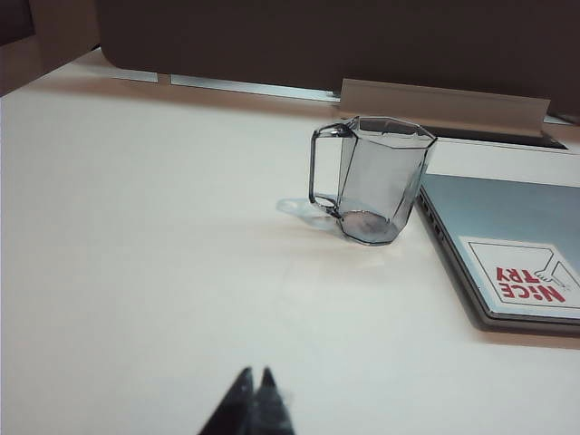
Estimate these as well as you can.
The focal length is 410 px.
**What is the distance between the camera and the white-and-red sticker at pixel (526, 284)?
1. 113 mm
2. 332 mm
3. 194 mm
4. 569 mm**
2.

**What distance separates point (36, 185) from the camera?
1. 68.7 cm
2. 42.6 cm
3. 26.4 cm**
2.

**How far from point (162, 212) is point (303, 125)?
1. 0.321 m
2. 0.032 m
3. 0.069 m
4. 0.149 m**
1.

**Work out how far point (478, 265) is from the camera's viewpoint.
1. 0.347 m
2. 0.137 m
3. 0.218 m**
1.

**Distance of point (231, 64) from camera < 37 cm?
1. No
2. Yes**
1.

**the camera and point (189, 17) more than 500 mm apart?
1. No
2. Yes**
2.

